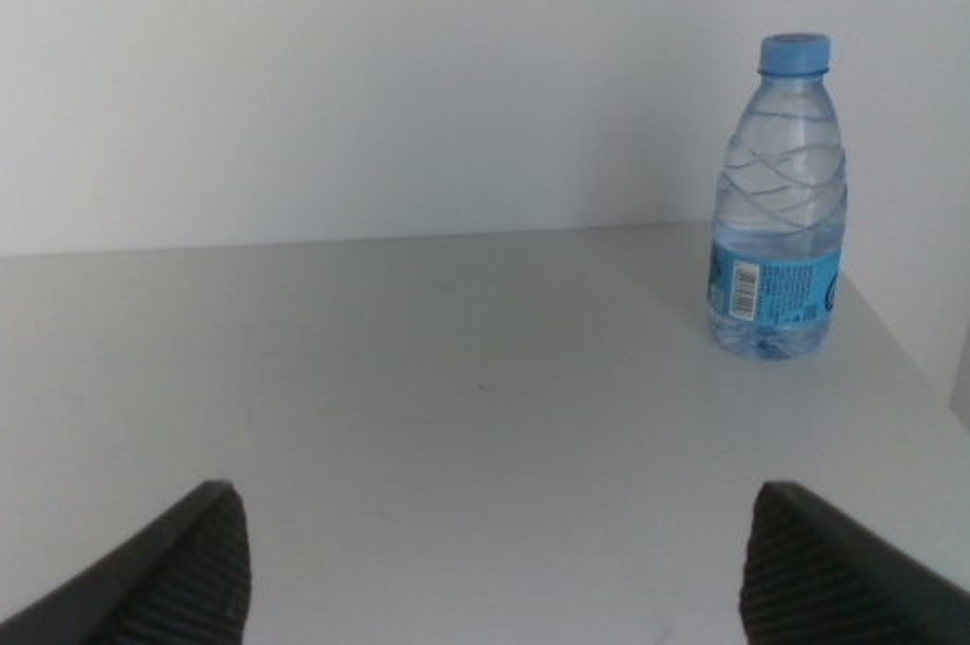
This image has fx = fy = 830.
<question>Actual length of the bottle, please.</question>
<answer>16.4 centimetres.</answer>
